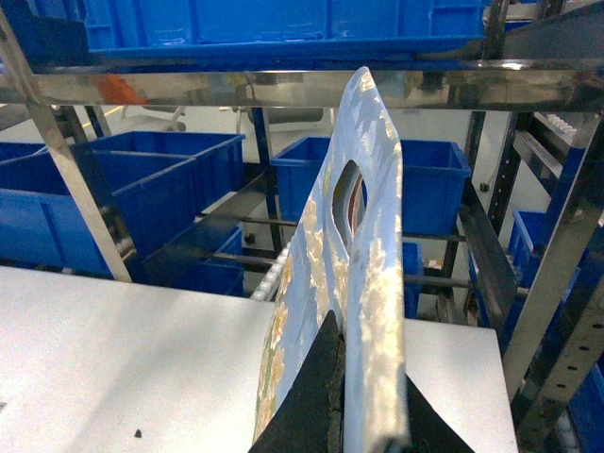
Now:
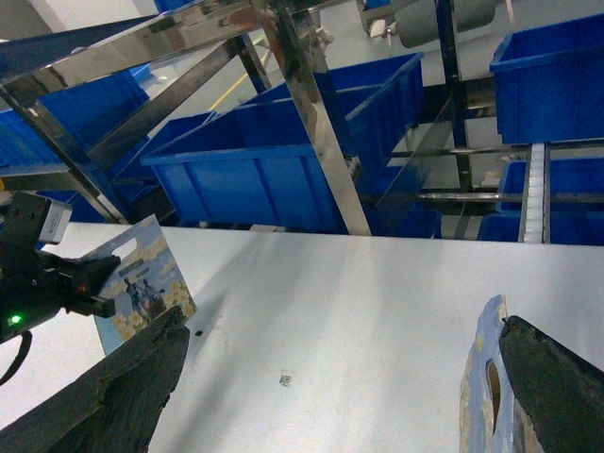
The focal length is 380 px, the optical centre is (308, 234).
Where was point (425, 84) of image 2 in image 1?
[245, 161]
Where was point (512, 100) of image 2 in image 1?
[288, 188]
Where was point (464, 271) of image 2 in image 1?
[187, 316]
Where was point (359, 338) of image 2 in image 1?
[83, 368]
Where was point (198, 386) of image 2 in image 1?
out of view
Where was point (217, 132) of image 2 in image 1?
[32, 168]
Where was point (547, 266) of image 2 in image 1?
[242, 316]
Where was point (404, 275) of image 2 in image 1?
[143, 317]
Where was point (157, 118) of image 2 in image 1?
out of view
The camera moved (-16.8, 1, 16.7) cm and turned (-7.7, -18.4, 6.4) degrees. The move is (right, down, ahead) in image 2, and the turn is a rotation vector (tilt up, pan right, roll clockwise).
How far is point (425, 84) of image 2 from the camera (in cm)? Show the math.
In image 1: (245, 161)
Lens distortion: small
With the camera's turn undone = (245, 161) rotated by (7.7, 18.4, -6.4) degrees = (357, 107)
Disparity in x = 357 - 425 = -68 px
Pixels from centre = 357 - 308 = 49 px
Depth = (focal length × move right - pixels from centre × move ahead) / disparity = (380 × (-16.8) - 49 × 16.7) / (-68) = (-6384 - 818.3) / (-68) = -7202.3 / (-68) = 105.9 cm
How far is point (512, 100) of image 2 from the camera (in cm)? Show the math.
In image 1: (288, 188)
Lens distortion: small
With the camera's turn undone = (288, 188) rotated by (7.7, 18.4, -6.4) degrees = (405, 128)
Disparity in x = 405 - 512 = -107 px
Pixels from centre = 405 - 308 = 97 px
Depth = (focal length × move right - pixels from centre × move ahead) / disparity = (380 × (-16.8) - 97 × 16.7) / (-107) = (-6384 - 1619.9) / (-107) = -8003.9 / (-107) = 74.8 cm
